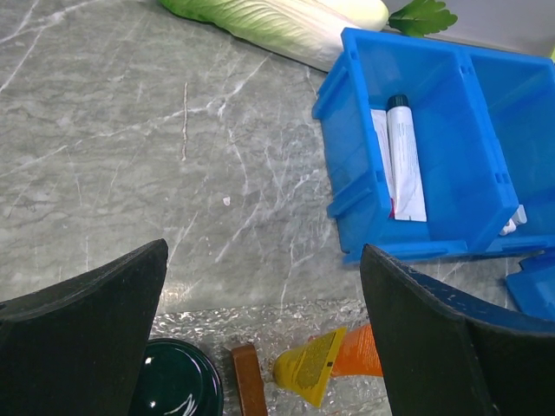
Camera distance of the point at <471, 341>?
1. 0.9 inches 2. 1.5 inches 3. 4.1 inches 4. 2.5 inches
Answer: 4. 2.5 inches
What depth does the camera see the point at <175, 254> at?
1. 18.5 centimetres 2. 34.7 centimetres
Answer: 2. 34.7 centimetres
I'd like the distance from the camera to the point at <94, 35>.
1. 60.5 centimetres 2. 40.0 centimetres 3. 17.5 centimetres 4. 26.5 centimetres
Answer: 2. 40.0 centimetres
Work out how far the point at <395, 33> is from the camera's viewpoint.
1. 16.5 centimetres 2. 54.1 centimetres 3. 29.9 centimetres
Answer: 2. 54.1 centimetres
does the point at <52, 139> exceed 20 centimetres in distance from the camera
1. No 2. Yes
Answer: 2. Yes
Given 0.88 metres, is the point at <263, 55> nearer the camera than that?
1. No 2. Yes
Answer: 2. Yes
